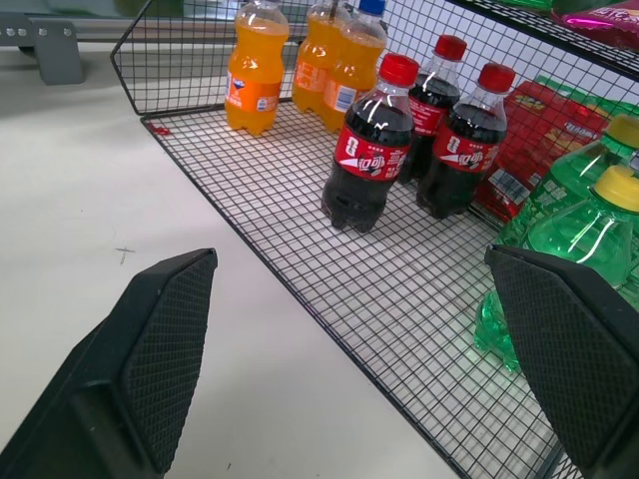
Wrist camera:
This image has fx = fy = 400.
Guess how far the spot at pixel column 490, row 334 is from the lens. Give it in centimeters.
Estimated at 31.1 centimeters.

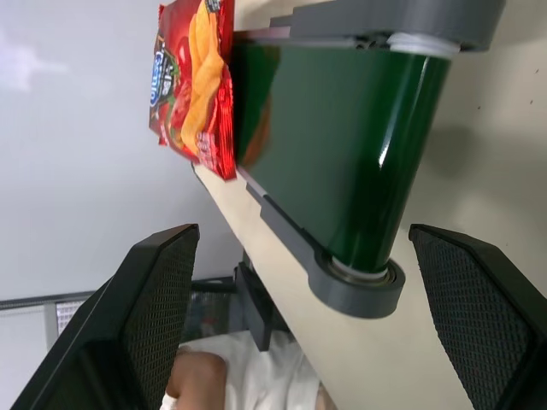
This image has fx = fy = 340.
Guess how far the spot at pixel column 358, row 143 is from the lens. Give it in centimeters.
Estimated at 9.6 centimeters.

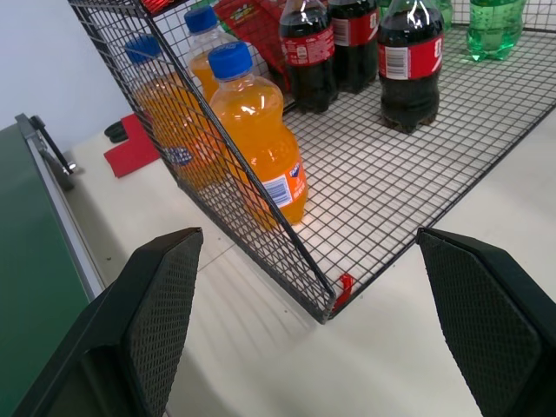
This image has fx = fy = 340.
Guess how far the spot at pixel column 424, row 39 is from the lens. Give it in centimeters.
Estimated at 32.2 centimeters.

